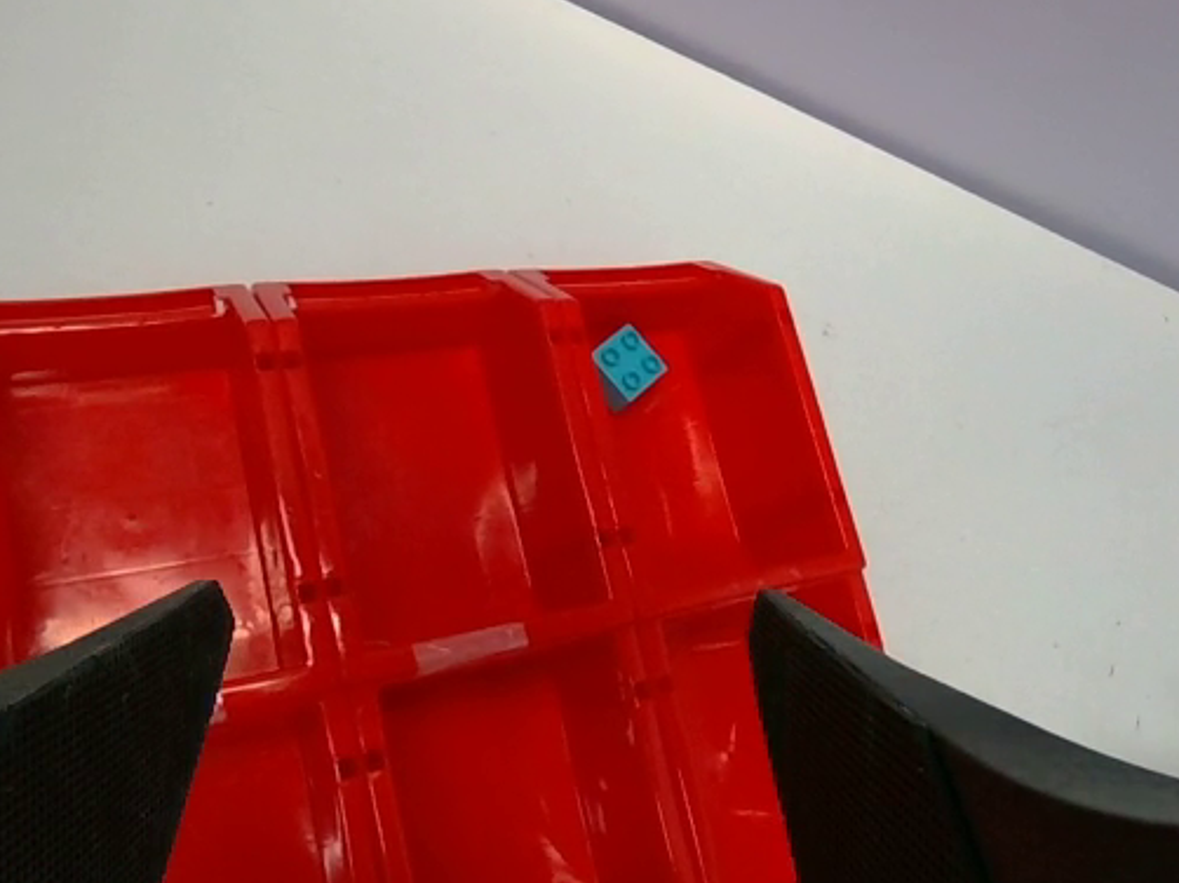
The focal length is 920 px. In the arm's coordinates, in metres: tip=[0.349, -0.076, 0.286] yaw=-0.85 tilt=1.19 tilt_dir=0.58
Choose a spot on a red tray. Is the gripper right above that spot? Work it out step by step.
Red tray: pixel (484, 813)
Where the gripper would land: (317, 683)
Gap right in the image ≈ 0.089 m
Gap up in the image ≈ -0.047 m
Image right, in the arm's axes = (cos(yaw), sin(yaw)) = (cos(-0.85), sin(-0.85)) = (0.660, -0.751)
Image up, in the arm's axes = (-sin(yaw), cos(yaw)) = (0.751, 0.660)
Move = gap right · image right + gap up · image up = 0.089 · (0.660, -0.751) + (-0.047) · (0.751, 0.660) = (0.023, -0.098) m
Target = tip + move = (0.349, -0.076) + (0.023, -0.098) = (0.372, -0.174) m
Distance to move = √(0.023² + (-0.098)²) = 0.101 m
Lined up (within 0.02 m)? 0.101 ≥ 0.02, so no
